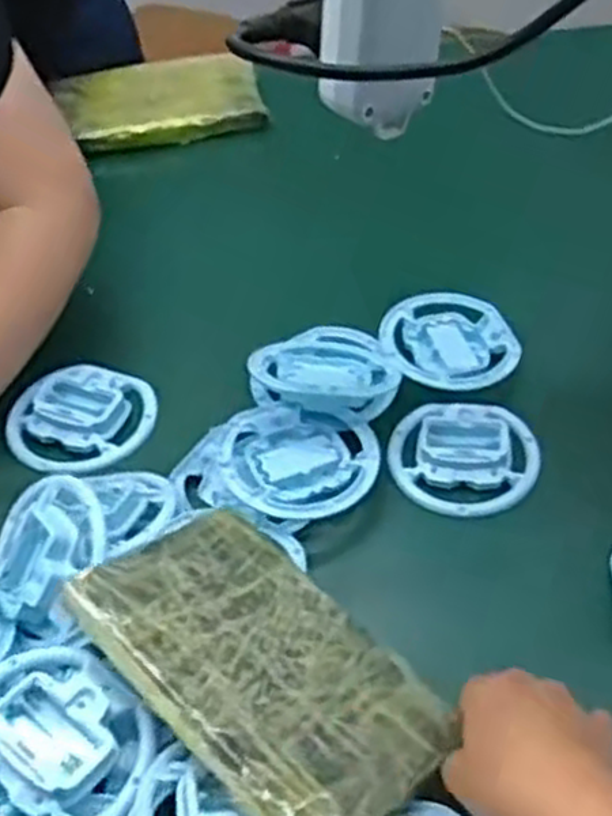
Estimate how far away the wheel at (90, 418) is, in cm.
70.7
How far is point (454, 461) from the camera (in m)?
0.671
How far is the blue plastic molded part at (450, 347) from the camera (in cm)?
74.8
